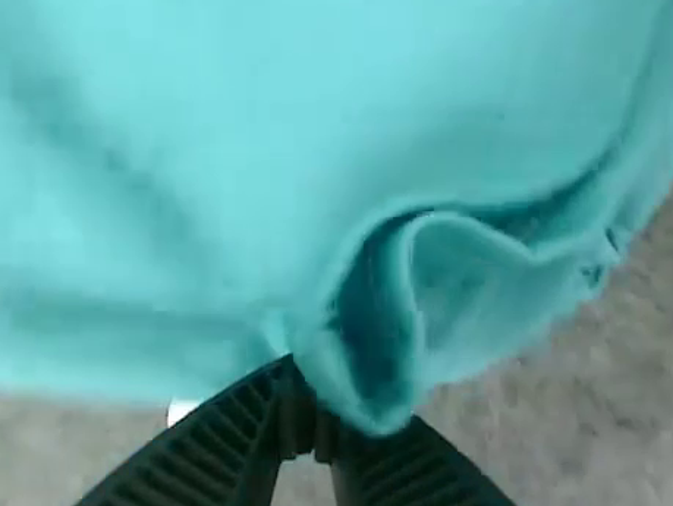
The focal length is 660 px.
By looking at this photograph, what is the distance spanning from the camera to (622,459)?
0.17m

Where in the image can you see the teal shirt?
(415, 310)

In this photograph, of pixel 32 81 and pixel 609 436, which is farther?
pixel 609 436

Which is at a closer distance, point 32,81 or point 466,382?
point 32,81

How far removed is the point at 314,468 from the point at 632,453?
0.274ft

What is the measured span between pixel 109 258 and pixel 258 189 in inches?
1.39

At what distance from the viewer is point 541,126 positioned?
5.10 inches

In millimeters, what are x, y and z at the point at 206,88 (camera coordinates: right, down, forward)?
(-25, -31, 128)

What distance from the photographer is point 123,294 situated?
14.3 cm

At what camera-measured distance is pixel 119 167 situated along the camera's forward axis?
13.4cm

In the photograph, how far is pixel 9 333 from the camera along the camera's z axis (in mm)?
147

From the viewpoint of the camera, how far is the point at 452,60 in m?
0.12

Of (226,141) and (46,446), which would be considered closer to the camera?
(226,141)

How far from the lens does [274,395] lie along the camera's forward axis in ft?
0.39

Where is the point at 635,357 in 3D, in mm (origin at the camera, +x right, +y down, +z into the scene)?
(74, 26, 162)

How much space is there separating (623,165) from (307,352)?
0.241 feet

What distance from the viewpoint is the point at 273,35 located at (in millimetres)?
124

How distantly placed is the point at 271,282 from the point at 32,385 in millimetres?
63
